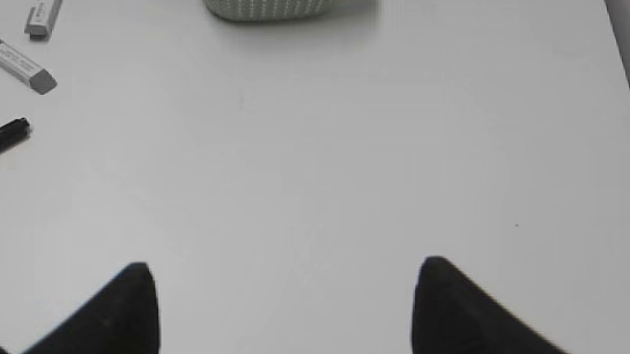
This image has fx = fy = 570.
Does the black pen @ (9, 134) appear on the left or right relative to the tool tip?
left
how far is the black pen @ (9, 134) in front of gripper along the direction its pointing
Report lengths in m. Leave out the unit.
0.280
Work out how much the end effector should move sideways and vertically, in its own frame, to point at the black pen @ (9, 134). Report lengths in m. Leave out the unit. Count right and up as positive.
(-0.189, -0.058)
